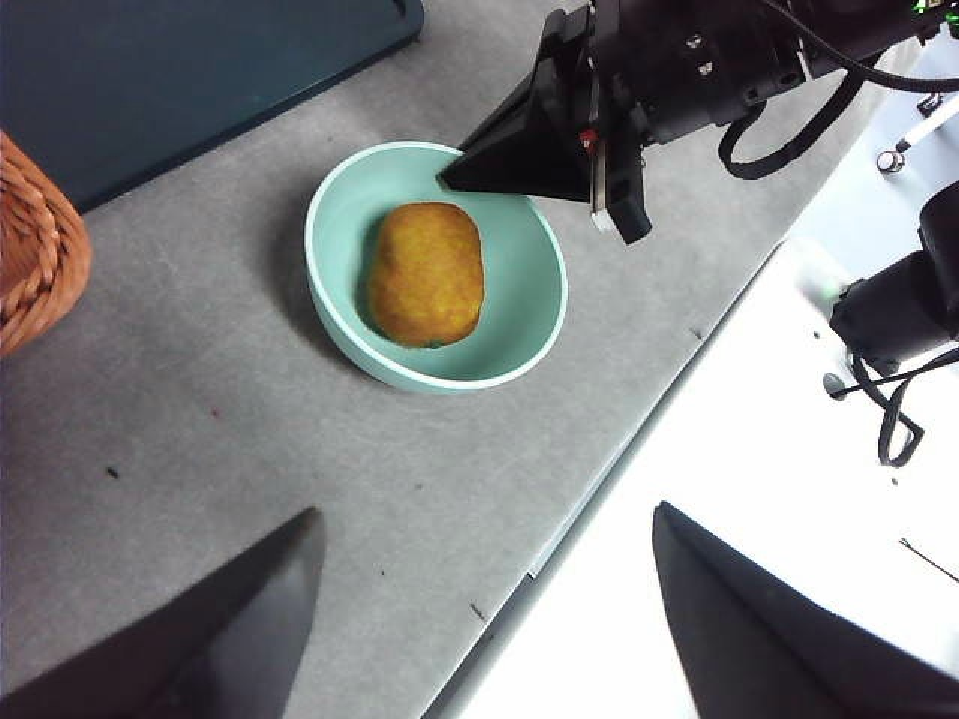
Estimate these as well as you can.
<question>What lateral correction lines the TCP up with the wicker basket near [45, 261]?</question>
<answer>left by 145 mm</answer>
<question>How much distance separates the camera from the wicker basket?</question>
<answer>around 221 mm</answer>
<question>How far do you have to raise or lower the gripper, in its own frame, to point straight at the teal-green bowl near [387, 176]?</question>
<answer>up by 40 mm</answer>
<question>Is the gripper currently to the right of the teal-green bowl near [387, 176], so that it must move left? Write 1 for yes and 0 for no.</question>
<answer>1</answer>
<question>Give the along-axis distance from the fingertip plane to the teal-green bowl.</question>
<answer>around 223 mm</answer>
